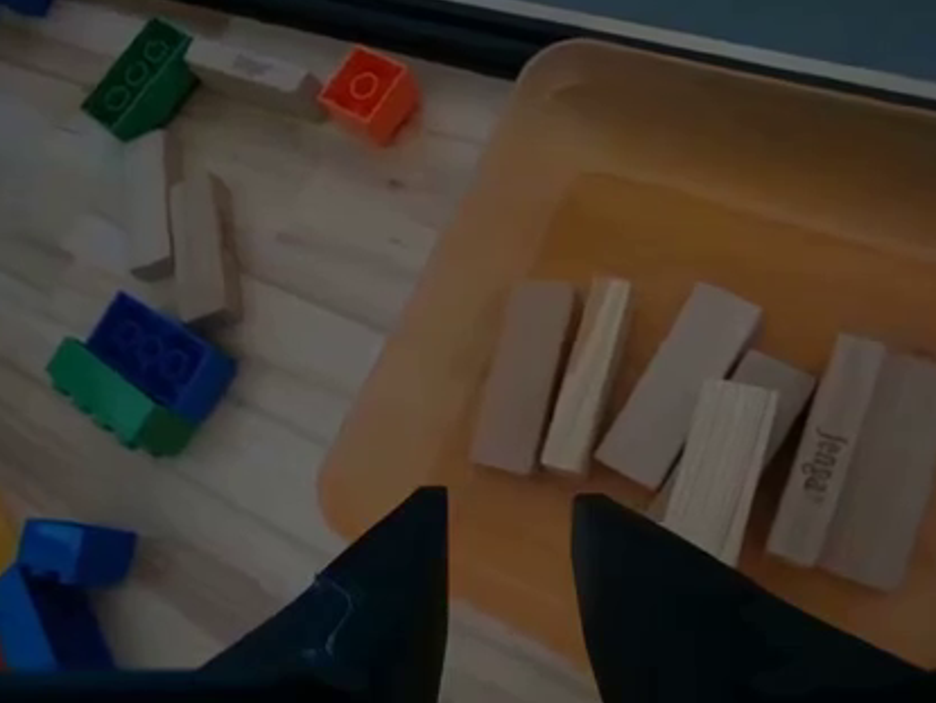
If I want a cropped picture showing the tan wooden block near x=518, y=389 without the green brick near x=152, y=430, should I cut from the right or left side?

Left.

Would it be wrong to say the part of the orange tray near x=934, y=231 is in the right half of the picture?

No.

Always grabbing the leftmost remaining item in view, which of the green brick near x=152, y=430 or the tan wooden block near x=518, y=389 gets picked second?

The tan wooden block.

